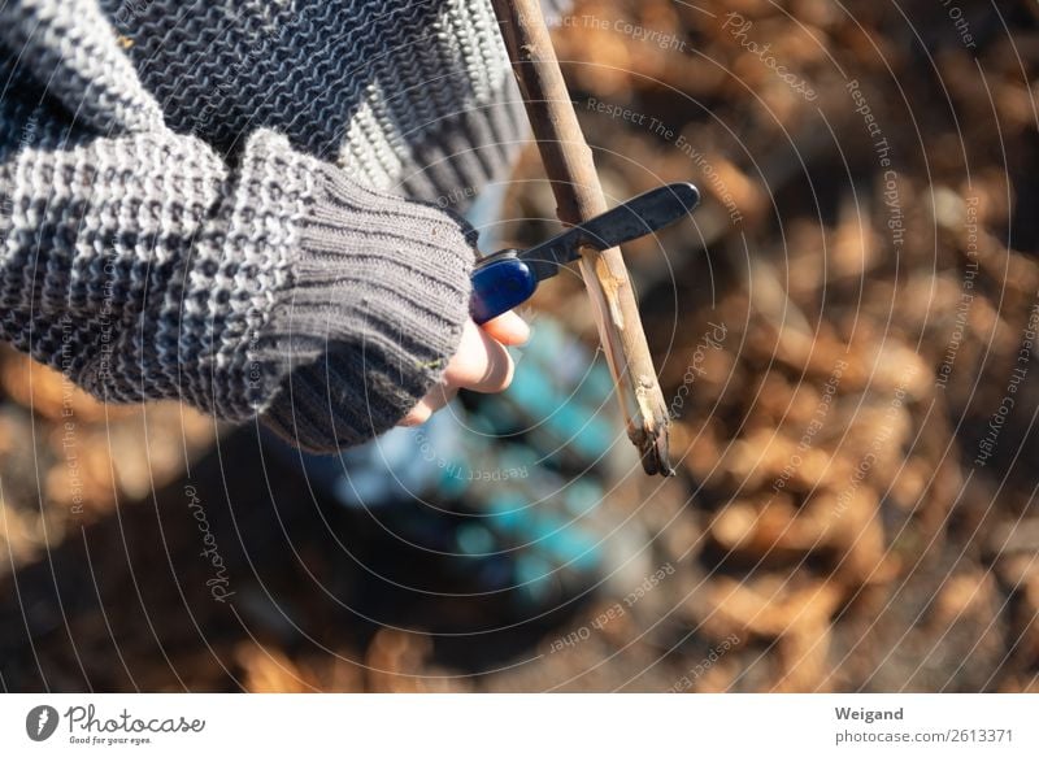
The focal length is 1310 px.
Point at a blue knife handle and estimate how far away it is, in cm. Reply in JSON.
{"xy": [500, 287], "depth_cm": 46.8}
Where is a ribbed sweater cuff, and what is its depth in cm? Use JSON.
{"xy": [365, 314], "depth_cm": 44.7}
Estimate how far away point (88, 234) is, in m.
0.416
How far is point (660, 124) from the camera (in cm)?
59.9
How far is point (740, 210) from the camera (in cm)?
60.6
